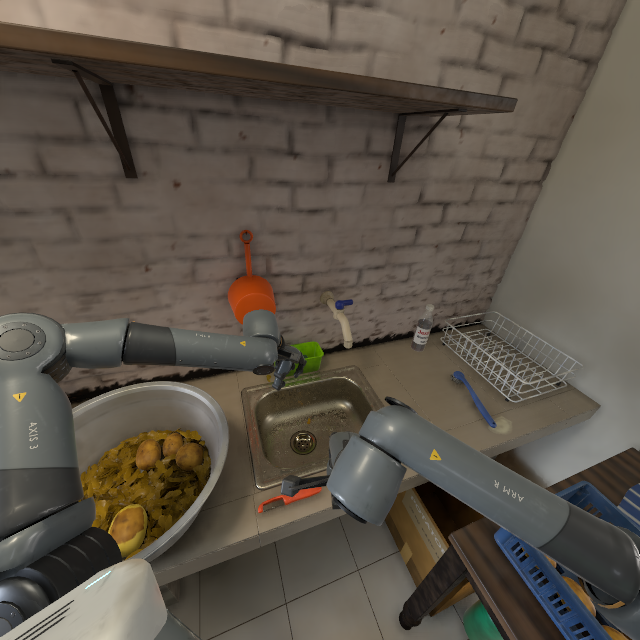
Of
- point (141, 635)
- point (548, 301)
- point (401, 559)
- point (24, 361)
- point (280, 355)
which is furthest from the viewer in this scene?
point (401, 559)

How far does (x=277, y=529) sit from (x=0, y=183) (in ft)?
3.298

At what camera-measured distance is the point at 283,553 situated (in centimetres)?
128.5

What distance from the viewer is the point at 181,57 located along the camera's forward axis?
1.335 ft

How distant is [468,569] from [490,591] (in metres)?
0.054

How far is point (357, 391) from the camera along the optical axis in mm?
1084

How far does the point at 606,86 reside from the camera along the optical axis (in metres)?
0.925

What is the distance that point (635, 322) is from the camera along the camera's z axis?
93.9 cm

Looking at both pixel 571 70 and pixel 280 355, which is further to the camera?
pixel 571 70

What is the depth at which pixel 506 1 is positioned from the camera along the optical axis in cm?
75.5

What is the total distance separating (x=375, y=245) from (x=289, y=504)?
853 millimetres

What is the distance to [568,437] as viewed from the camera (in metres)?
1.182

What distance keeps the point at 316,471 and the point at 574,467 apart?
1167 mm

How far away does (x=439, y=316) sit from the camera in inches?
53.54

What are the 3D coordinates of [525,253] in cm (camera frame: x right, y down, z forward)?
(91.4, -29.6, 124.3)

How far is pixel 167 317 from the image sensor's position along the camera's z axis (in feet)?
2.960

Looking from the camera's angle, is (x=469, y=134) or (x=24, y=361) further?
(x=469, y=134)

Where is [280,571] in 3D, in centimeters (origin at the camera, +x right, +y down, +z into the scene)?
(-17.4, 110.9, 123.2)

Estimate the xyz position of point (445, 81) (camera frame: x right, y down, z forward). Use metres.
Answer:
(0.362, -0.688, 0.806)

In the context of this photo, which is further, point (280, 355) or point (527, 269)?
point (527, 269)

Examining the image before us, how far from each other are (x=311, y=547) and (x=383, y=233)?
1.436 meters

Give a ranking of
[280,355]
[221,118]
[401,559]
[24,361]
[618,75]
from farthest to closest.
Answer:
1. [401,559]
2. [618,75]
3. [221,118]
4. [280,355]
5. [24,361]

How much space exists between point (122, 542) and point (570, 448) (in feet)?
5.212
